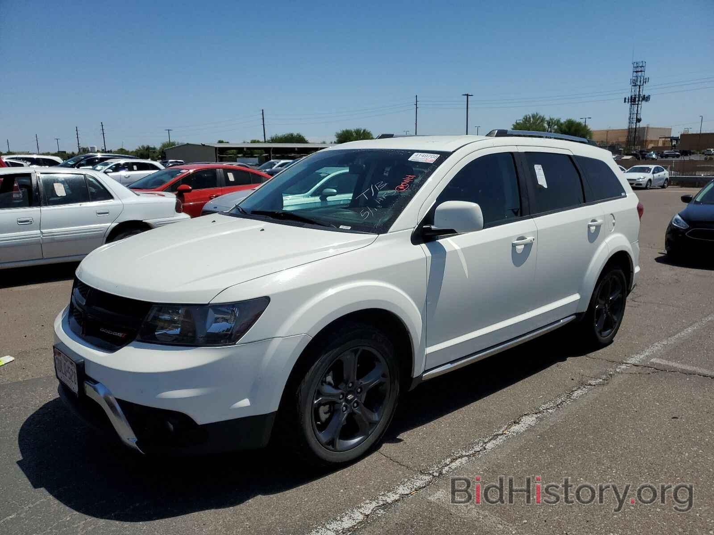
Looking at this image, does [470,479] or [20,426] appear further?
[20,426]

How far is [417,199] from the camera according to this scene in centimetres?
358

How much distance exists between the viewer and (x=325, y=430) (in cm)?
317

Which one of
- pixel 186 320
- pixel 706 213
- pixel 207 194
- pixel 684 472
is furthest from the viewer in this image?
pixel 207 194

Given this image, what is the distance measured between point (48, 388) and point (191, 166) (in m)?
8.76

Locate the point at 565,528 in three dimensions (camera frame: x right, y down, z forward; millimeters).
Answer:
(984, 1235, 2791)

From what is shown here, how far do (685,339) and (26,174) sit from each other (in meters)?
8.07

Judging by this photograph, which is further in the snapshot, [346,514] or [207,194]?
[207,194]

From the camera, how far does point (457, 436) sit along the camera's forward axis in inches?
146

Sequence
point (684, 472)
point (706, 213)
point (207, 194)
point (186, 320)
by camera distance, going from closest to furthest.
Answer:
point (186, 320) → point (684, 472) → point (706, 213) → point (207, 194)

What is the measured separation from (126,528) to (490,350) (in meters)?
2.45

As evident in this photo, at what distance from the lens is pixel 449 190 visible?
3777mm

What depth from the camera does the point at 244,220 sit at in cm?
398

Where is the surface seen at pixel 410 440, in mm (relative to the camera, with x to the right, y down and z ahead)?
(330, 1070, 3660)

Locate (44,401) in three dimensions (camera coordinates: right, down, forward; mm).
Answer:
(-2212, 947, 4191)

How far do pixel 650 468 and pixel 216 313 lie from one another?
99.8 inches

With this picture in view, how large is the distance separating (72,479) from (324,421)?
1382 millimetres

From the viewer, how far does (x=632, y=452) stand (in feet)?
11.5

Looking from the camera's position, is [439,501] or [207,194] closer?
[439,501]

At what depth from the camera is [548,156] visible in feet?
15.3

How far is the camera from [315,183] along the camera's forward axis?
14.1ft

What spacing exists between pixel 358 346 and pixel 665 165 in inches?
2065

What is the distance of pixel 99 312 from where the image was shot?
9.83 ft
